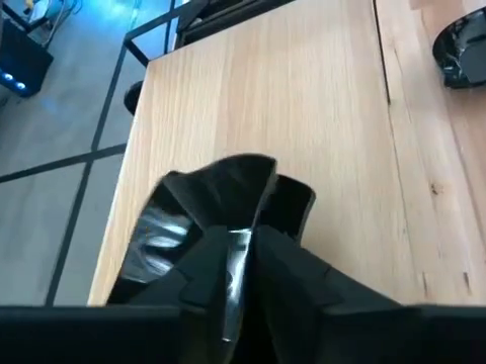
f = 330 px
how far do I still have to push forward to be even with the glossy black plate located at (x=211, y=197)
About 25 millimeters.
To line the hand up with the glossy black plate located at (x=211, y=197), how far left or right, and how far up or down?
11 millimeters left; 6 millimeters up.
